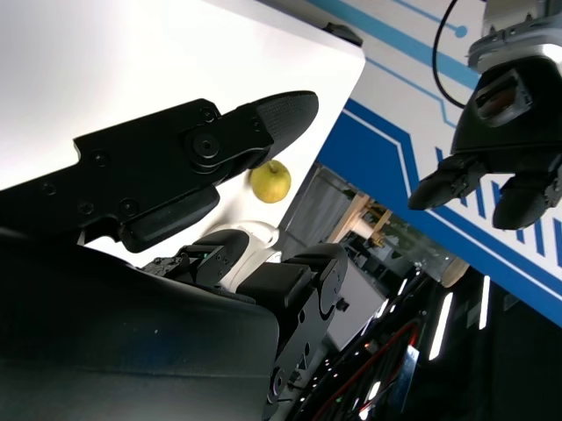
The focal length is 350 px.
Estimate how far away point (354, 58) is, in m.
0.551
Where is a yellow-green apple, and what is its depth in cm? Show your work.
Pixel: (270, 181)
Edges: (252, 192), (290, 173)
Span in the image = √((290 − 252)² + (192 − 173)²) = 42 px
True span ≈ 6.1 cm
Distance from the camera = focal length × true span ÷ span in the image = 350 × 6.1 ÷ 42 = 50.8 cm
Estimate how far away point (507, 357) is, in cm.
296.4
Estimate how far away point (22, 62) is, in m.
0.184
